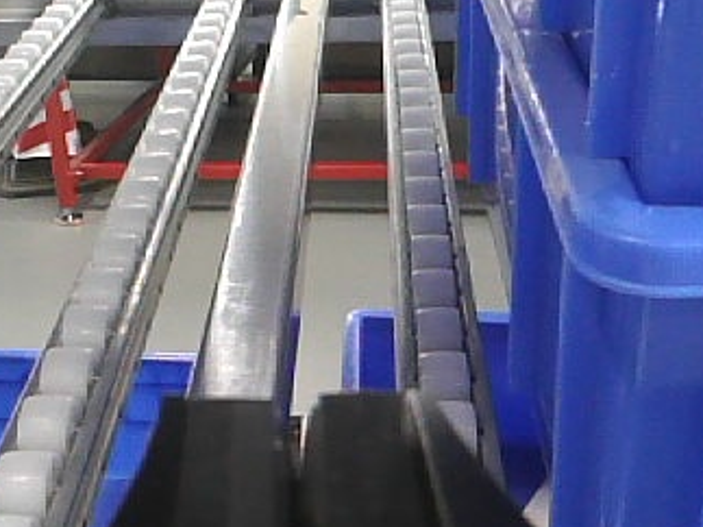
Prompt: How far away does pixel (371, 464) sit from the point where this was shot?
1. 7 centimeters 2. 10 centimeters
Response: 2

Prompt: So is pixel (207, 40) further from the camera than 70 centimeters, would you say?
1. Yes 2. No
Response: 1

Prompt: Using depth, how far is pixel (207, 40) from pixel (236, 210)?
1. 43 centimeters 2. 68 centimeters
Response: 1

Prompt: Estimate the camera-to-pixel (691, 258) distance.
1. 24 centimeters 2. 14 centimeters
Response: 1

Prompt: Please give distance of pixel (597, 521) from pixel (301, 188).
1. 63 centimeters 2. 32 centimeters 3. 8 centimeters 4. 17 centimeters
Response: 2

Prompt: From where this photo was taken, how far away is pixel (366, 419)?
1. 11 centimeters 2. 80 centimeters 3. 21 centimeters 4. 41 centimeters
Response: 1

